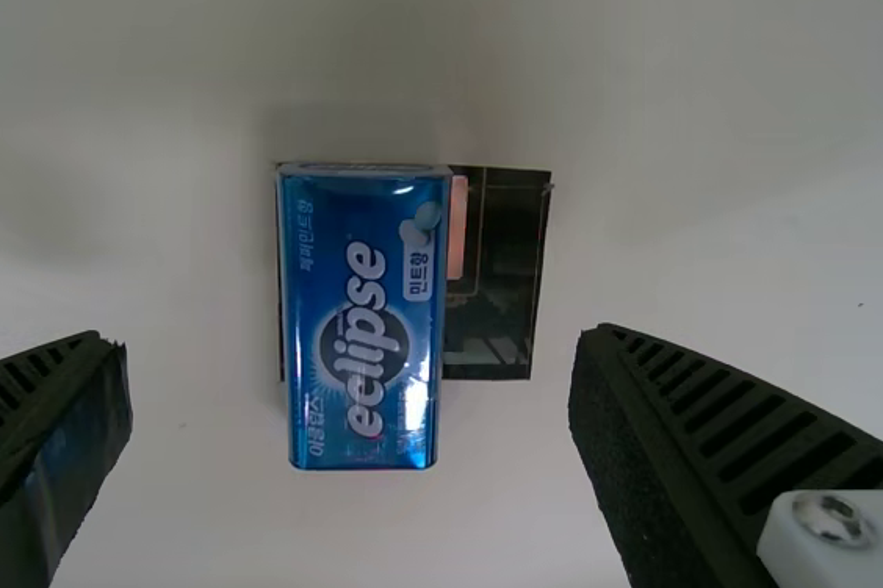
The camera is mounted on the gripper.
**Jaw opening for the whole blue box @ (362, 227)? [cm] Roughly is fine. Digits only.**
4

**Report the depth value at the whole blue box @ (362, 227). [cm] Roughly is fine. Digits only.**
13

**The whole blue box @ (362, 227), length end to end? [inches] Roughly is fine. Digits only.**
3

